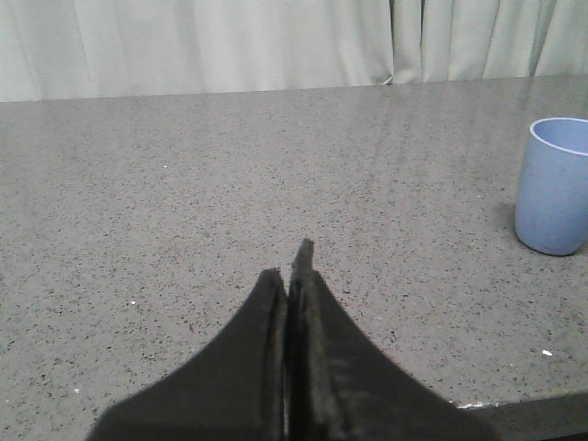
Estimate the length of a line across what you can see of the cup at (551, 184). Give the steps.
Physical size: about 12.1 cm
Opposite edges: (551, 118), (551, 254)
Size in the image = 254 - 118 = 136 px
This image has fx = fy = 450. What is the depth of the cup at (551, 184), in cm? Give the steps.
Depth = focal length * physical size / size in the image = 450 * 12.1 / 136 = 40.0 cm
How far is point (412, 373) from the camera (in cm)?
31.7
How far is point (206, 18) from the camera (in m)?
0.749
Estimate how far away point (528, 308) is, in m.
0.353
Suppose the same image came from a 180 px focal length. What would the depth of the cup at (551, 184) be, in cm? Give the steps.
Depth = focal length * physical size / size in the image = 180 * 12.1 / 136 = 16.0 cm
